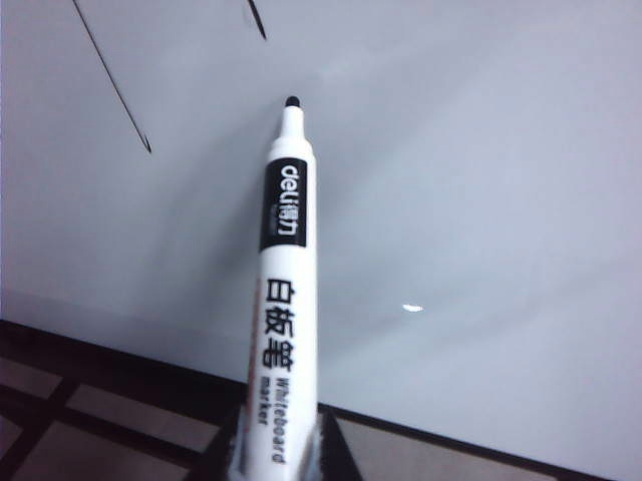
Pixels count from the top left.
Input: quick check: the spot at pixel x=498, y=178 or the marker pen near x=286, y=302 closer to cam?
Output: marker pen near x=286, y=302
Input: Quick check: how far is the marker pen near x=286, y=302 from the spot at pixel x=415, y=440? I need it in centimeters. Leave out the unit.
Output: 27.5
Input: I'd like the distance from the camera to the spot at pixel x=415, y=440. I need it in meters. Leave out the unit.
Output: 0.331
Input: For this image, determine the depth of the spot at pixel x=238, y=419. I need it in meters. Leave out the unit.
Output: 0.091
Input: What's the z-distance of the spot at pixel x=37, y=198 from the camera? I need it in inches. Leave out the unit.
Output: 10.4
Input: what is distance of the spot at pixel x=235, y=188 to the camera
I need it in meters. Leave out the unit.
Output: 0.195
